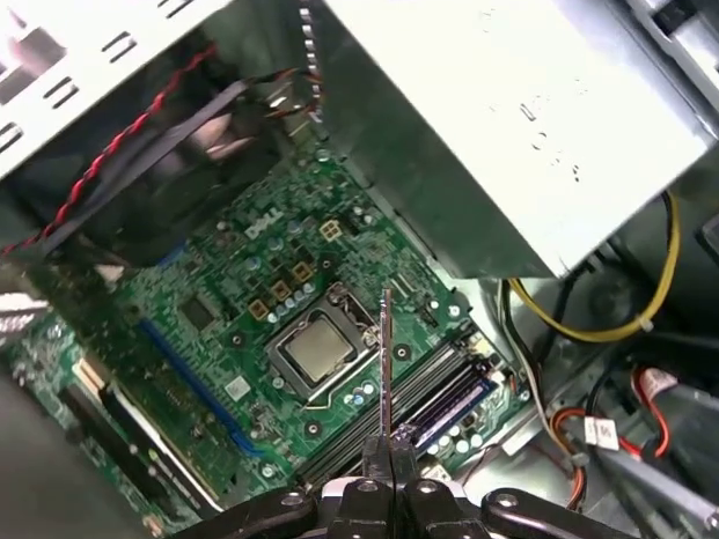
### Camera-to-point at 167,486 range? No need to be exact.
29 cm

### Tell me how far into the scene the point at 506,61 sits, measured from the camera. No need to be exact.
16 cm

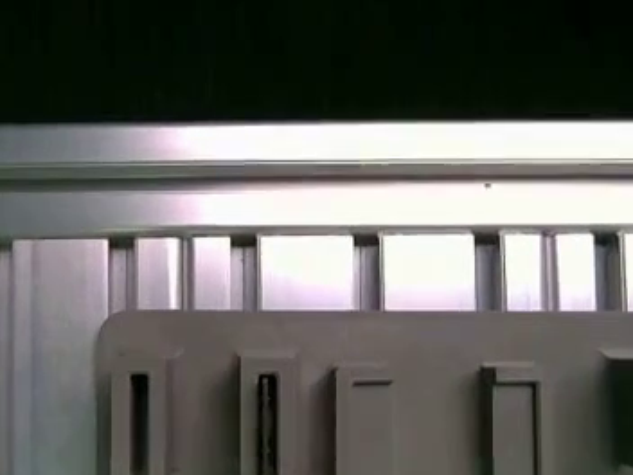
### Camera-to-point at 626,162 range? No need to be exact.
25 cm

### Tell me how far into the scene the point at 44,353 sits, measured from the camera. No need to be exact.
22 cm

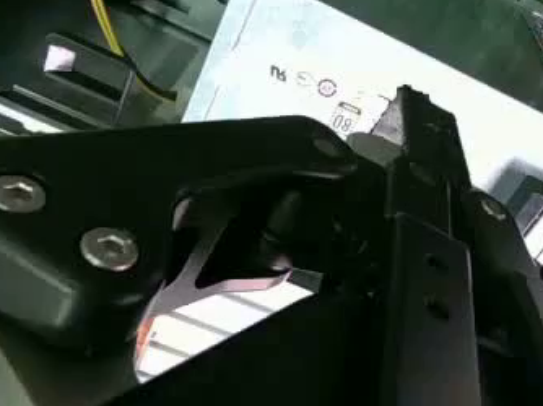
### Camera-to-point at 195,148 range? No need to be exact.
10 cm

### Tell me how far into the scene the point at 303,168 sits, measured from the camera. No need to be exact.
11 cm

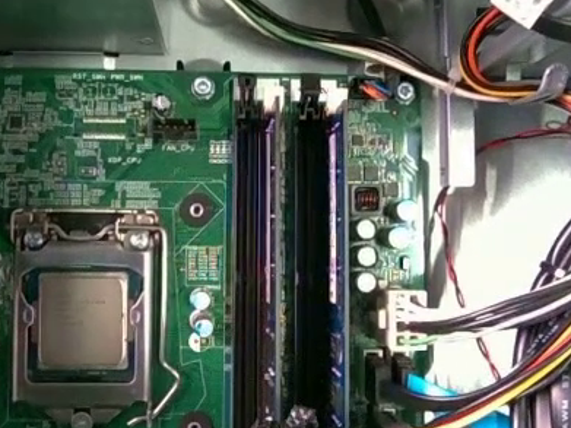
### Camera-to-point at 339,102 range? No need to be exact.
19 cm

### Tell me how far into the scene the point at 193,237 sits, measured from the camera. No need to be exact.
20 cm

